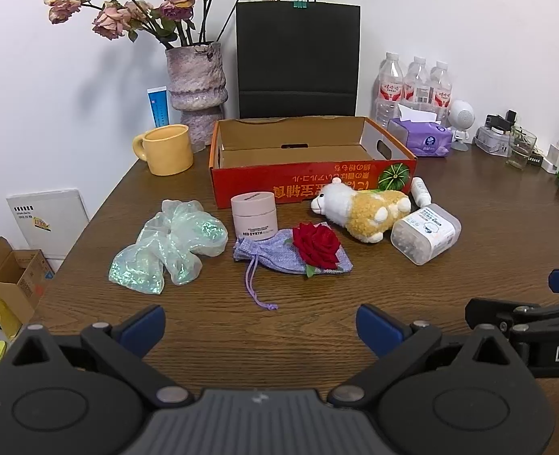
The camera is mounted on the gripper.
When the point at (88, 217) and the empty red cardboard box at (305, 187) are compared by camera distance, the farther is the point at (88, 217).
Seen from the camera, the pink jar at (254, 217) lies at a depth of 36.5 cm.
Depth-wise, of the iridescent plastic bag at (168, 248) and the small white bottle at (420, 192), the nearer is the iridescent plastic bag.
